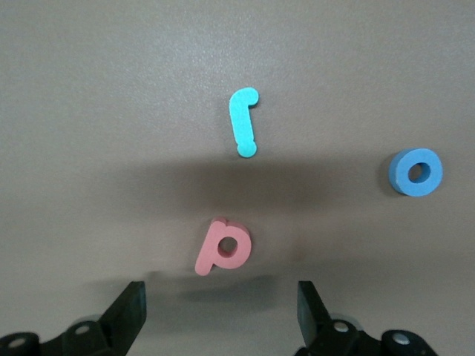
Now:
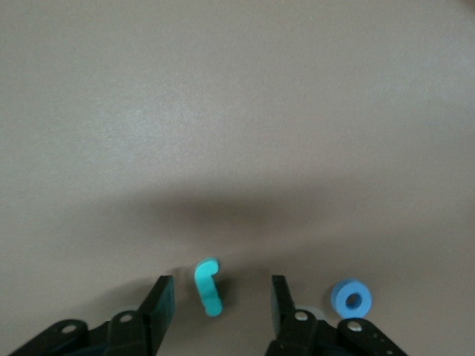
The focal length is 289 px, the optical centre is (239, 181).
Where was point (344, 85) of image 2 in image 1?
out of view
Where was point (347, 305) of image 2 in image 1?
[410, 177]
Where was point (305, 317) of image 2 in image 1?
on the gripper
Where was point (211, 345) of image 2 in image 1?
[238, 197]
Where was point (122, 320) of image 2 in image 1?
on the gripper
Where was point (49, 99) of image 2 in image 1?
out of view
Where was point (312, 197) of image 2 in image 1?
[389, 32]
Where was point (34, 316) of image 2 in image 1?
[49, 127]
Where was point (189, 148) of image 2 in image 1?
out of view
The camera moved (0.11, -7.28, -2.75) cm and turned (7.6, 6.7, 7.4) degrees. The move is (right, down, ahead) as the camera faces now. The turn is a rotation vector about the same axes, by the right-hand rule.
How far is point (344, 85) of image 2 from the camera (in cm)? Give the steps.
In image 1: out of view, so can't triangulate
Estimated depth ~ 18.6 cm
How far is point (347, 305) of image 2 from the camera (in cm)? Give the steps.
In image 1: (410, 177)
Lens distortion: small
With the camera's turn undone = (410, 177) rotated by (-7.6, -6.7, -7.4) degrees = (368, 196)
Parallax in y = 196 - 305 = -109 px
Pixels from centre = 196 - 181 = 15 px
Depth = (focal length * move down - pixels from centre * move ahead) / parallax = (289 * (-7.28) - 15 * (-2.75)) / (-109) = (-2103.92 - (-41.25)) / (-109) = -2062.67 / (-109) = 18.9 cm
